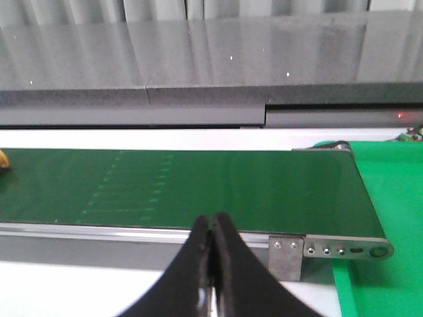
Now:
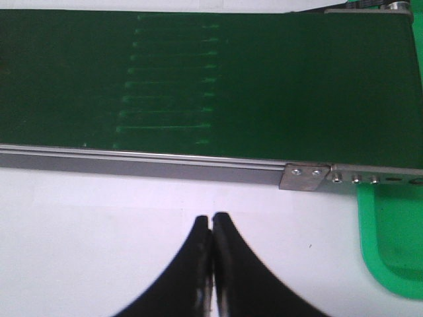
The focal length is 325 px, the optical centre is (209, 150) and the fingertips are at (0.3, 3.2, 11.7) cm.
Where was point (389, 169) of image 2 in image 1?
[349, 237]
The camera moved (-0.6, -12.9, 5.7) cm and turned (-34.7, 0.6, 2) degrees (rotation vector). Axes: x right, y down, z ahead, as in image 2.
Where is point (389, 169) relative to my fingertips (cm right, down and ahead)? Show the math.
Same point in image 1: (349, 237)
Lens distortion: small
With the camera's turn undone = (349, 237) rotated by (34.7, -0.6, -2) degrees = (349, 28)
Disparity in y = 28 - 169 = -141 px
Pixels from centre = 28 - 150 = -122 px
Depth = (focal length * move down - pixels from centre * move ahead) / disparity = (325 * (-12.9) - (-122) * 5.7) / (-141) = (-4192.5 - (-695.4)) / (-141) = -3497.1 / (-141) = 24.8 cm
Right of the camera = (x - centre x) * depth / focal length = (389 - 209) * 24.8 / 325 = 13.7 cm
Down from the camera = (y - centre y) * depth / focal length = (169 - 150) * 24.8 / 325 = 1.4 cm
From the fingertips = (right, down, depth) - fingertips = (13.7, 1.4, 24.8) - (0.3, 3.2, 11.7) = (13.4, -1.8, 13.1) cm
Between the fingers? no
